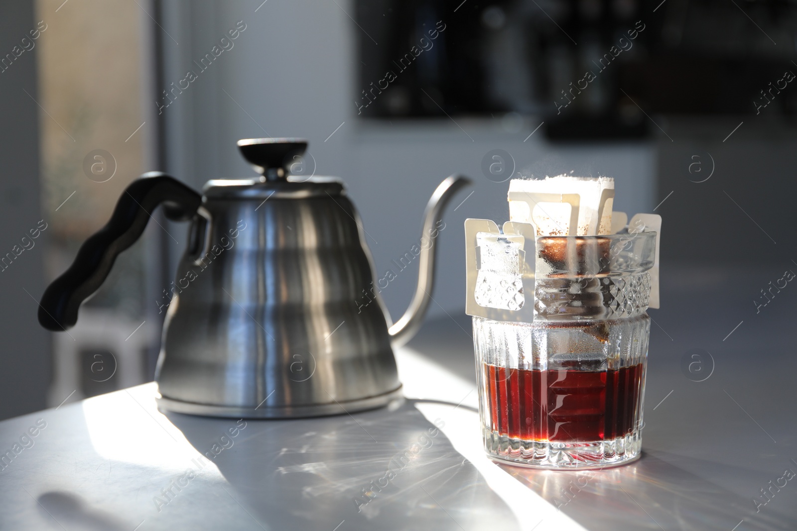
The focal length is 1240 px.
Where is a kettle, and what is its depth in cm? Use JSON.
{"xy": [261, 291], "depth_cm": 77.8}
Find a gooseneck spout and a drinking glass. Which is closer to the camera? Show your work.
Gooseneck spout: pixel (426, 261), depth ≈ 88.6 cm
Drinking glass: pixel (563, 348), depth ≈ 66.8 cm
Comparison: 66.8 < 88.6
Closer: drinking glass
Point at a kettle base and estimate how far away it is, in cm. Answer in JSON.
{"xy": [278, 409], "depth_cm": 76.6}
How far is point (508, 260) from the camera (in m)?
0.670
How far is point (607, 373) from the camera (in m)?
0.673
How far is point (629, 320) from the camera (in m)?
0.681
